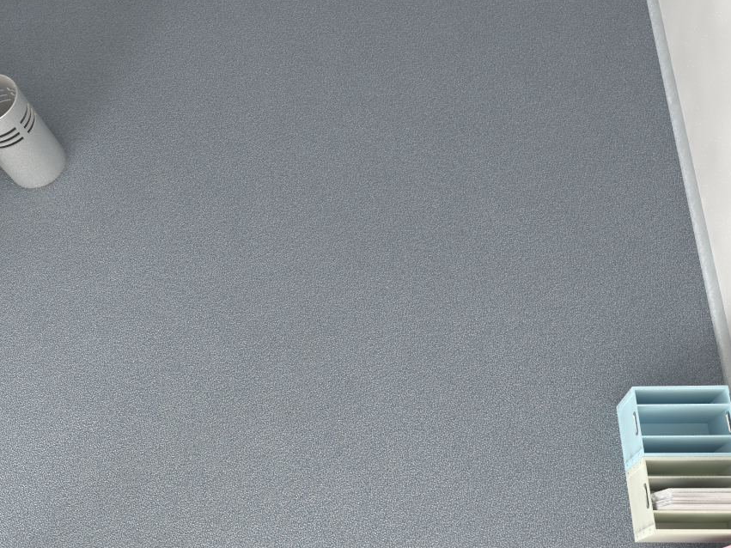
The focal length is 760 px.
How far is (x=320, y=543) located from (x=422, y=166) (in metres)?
1.26

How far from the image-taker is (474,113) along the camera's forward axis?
269 cm

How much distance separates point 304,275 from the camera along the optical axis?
2.47 m

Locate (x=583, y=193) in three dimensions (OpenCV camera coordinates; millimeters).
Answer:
(720, -265, 2519)

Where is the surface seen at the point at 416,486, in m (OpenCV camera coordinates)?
(0.14, 0.60, 2.15)

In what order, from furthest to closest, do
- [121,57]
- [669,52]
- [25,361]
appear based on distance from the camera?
[121,57] > [669,52] > [25,361]

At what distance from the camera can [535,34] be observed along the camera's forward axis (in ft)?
9.27

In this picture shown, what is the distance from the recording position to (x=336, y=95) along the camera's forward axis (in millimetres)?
2775

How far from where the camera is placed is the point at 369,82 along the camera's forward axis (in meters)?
2.79

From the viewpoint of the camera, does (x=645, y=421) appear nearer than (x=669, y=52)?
Yes

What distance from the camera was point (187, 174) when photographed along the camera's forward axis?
105 inches

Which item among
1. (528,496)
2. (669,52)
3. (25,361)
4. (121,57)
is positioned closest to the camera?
(528,496)

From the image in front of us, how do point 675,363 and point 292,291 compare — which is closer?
point 675,363

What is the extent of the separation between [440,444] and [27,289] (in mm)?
1445

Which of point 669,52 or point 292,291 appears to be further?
point 669,52

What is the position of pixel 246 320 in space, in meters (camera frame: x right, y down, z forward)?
(-0.38, 0.15, 2.41)

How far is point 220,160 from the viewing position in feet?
8.82

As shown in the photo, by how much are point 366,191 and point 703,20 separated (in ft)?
3.90

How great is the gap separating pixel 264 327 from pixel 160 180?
2.29 ft

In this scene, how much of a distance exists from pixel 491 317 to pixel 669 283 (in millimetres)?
557

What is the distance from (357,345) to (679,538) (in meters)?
1.02

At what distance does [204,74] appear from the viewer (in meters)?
2.87

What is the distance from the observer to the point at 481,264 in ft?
7.98
